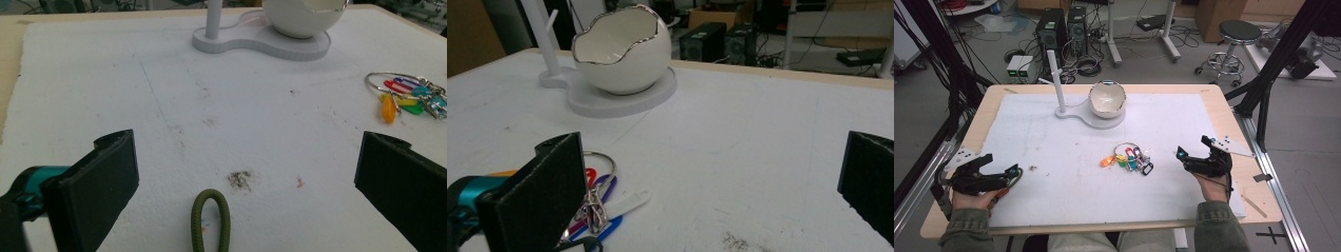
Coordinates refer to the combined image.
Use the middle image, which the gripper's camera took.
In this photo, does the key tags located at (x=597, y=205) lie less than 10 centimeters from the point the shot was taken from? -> no
